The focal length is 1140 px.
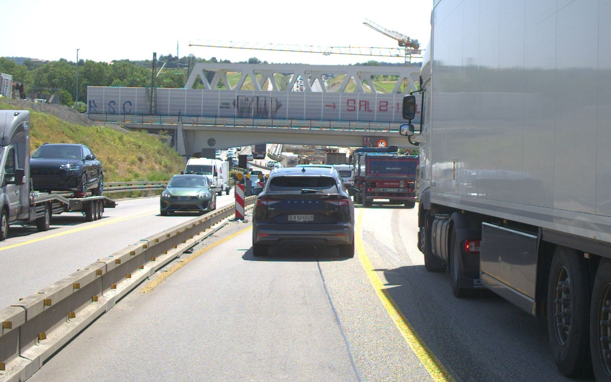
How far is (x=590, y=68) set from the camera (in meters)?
7.51

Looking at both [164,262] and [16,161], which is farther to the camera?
[16,161]

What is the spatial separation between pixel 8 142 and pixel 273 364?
17831 mm

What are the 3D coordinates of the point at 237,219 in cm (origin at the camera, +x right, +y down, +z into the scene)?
(-205, 84, 3424)

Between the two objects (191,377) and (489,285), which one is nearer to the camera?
(191,377)

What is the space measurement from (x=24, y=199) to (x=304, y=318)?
49.2 ft

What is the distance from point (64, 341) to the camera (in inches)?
370

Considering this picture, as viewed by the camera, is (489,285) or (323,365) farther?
(489,285)

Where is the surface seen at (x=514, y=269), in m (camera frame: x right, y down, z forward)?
(1.90, 0.70, 10.37)

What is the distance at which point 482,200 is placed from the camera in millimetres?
12022

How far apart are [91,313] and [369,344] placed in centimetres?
280

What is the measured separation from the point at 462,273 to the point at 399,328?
2.86 meters

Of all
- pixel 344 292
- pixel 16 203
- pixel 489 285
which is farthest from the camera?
pixel 16 203

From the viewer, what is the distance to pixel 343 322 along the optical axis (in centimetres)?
1183

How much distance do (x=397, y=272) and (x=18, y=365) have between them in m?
10.2

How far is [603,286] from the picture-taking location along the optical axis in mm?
7573

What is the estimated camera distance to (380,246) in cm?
2392

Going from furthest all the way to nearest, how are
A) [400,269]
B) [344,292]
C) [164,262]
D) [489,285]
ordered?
[400,269]
[164,262]
[344,292]
[489,285]

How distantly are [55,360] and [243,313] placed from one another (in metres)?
3.71

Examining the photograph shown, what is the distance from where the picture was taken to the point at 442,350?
994cm

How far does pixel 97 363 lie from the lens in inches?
351

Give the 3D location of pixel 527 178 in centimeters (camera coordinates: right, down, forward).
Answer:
(189, -11, 974)

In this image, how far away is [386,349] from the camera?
9.90 m
